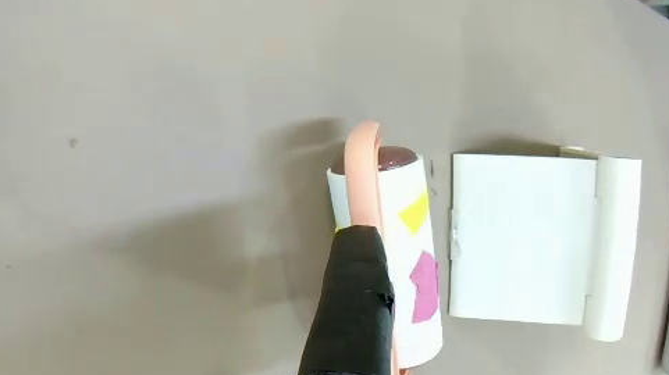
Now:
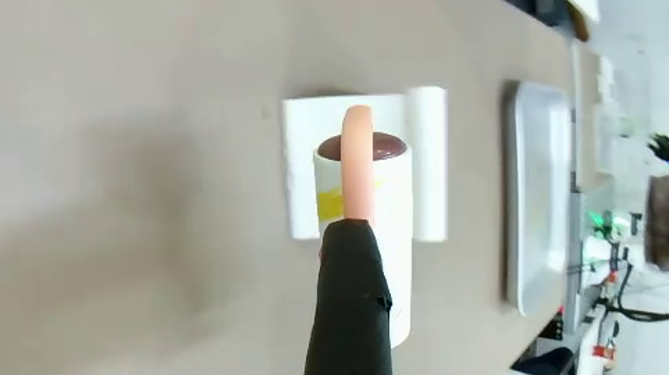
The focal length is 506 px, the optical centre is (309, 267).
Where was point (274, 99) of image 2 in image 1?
[445, 154]
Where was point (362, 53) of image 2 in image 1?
[544, 95]
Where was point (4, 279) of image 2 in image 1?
[109, 360]
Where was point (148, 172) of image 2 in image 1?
[289, 242]
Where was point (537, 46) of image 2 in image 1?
out of view
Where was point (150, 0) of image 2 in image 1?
[298, 30]
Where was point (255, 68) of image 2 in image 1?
[424, 115]
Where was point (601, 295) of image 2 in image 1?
out of view
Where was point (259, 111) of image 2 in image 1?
[426, 168]
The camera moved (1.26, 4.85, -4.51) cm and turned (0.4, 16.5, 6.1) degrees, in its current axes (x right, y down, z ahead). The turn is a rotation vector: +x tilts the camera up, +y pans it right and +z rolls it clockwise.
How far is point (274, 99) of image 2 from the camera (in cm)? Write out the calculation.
In image 1: (445, 154)
Lens distortion: too large to triangulate
Depth by eye ≈ 34.1 cm
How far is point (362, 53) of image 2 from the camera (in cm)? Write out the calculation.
In image 1: (544, 95)
Lens distortion: too large to triangulate
Depth by eye ≈ 40.6 cm
